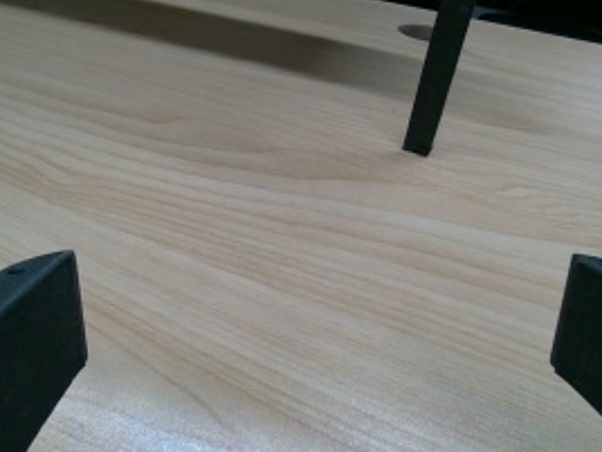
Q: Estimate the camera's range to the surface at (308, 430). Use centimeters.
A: Approx. 16.9 cm.
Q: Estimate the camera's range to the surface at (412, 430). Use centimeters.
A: Approx. 17.5 cm.
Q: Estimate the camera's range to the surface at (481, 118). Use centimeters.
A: Approx. 41.3 cm.
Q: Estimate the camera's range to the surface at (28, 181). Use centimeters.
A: Approx. 26.3 cm.
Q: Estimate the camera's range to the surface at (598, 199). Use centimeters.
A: Approx. 32.7 cm.
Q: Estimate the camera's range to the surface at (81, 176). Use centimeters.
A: Approx. 27.2 cm.
